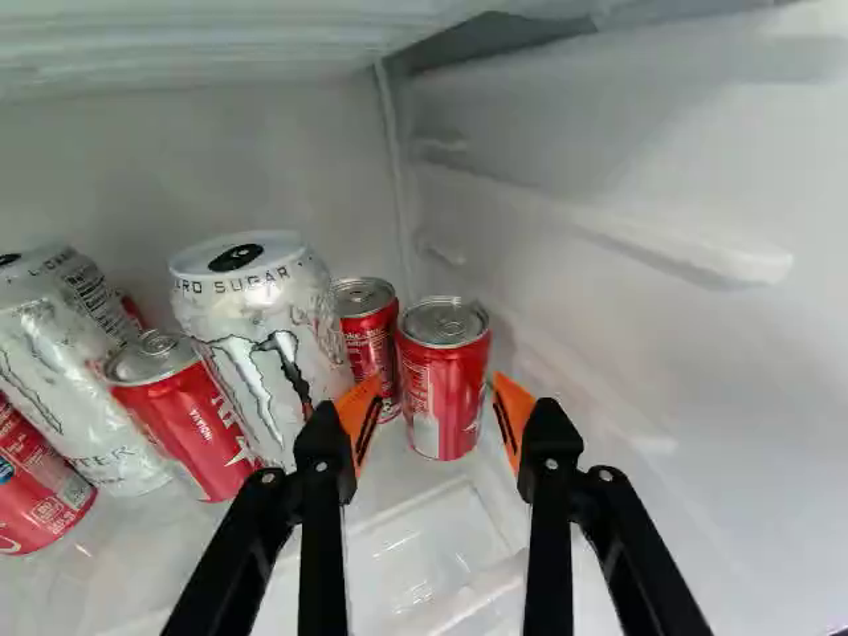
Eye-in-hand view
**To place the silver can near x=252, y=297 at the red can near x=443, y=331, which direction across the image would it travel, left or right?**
Right

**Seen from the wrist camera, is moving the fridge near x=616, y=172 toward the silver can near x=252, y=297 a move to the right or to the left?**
Left

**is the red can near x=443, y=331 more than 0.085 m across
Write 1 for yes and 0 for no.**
0

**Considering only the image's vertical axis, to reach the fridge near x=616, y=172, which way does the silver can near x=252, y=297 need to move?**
Up

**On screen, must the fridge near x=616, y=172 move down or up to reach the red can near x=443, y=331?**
Down

